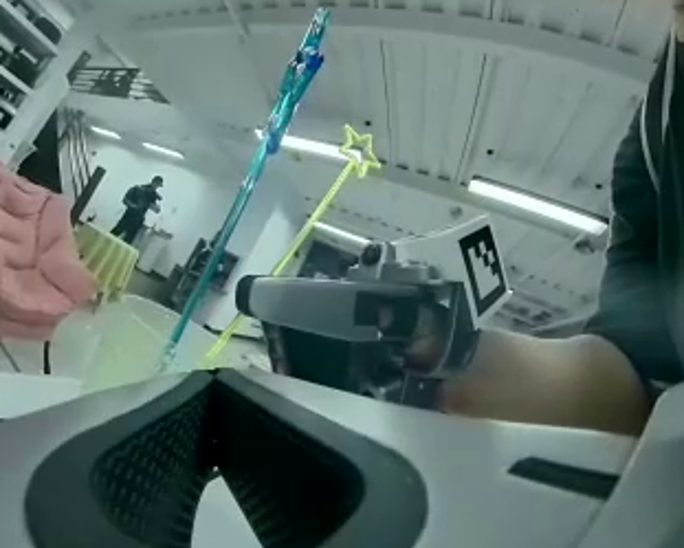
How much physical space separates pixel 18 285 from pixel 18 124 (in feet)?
6.031

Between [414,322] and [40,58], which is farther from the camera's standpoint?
[40,58]

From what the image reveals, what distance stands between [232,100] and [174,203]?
1.842m

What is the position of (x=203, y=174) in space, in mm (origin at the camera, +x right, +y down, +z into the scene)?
(-1999, -1476, 4514)

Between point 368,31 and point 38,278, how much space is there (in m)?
2.465

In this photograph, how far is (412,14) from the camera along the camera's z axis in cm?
185.1

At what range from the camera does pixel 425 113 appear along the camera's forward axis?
9.398 feet

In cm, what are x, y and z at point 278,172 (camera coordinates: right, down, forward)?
(-87.7, -148.1, 472.2)

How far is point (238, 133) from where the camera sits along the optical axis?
432.5 centimetres

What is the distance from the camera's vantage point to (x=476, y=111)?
2.596 metres

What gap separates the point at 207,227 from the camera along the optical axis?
4.525 m

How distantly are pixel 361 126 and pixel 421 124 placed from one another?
64.6 centimetres

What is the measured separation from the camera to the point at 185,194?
4468 mm

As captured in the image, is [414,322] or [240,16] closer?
[414,322]

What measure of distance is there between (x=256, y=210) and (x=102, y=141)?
295.8cm

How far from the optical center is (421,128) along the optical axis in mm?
3096

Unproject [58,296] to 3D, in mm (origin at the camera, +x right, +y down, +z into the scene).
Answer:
(-1222, 151, 1124)

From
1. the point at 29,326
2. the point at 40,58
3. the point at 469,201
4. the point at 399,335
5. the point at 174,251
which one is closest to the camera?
the point at 399,335

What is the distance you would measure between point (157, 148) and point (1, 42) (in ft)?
10.462

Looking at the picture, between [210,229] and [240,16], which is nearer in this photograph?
[240,16]

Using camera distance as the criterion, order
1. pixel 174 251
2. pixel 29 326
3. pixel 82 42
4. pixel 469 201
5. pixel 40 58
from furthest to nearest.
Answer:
pixel 174 251, pixel 469 201, pixel 82 42, pixel 40 58, pixel 29 326

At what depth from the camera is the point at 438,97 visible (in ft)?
8.596

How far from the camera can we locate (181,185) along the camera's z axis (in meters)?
4.453
